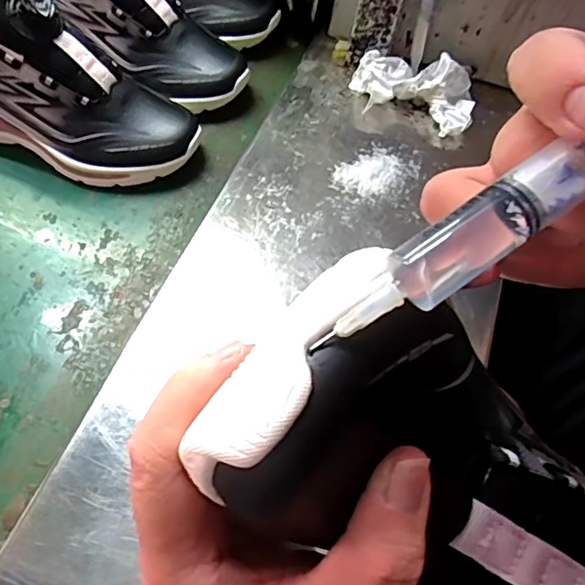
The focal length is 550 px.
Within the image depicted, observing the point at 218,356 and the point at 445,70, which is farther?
the point at 445,70

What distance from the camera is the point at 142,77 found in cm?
51.8

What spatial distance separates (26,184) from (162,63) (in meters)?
0.17

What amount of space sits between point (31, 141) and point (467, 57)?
434 mm

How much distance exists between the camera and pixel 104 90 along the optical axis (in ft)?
1.47

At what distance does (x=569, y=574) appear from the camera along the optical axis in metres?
0.19

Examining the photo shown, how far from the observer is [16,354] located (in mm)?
395

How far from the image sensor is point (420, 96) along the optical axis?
21.08 inches

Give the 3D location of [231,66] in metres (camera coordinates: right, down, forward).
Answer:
(-0.061, -0.224, 0.522)

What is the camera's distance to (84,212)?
468 mm

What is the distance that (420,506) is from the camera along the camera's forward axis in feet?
0.51

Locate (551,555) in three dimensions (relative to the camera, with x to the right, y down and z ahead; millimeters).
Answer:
(80, 81, 184)

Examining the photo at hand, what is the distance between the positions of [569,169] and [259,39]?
51.3 cm

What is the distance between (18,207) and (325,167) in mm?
274

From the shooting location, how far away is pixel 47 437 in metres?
0.37

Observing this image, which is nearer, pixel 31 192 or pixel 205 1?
pixel 31 192

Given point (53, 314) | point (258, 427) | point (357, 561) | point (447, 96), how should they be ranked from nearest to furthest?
point (258, 427) < point (357, 561) < point (53, 314) < point (447, 96)

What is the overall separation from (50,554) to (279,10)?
540 mm

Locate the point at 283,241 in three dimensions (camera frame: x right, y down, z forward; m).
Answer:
(-0.008, -0.042, 0.438)

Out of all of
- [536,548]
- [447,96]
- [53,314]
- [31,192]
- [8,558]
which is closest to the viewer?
[536,548]

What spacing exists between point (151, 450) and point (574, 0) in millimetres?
540

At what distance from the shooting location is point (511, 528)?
0.18m

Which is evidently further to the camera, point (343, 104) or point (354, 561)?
point (343, 104)
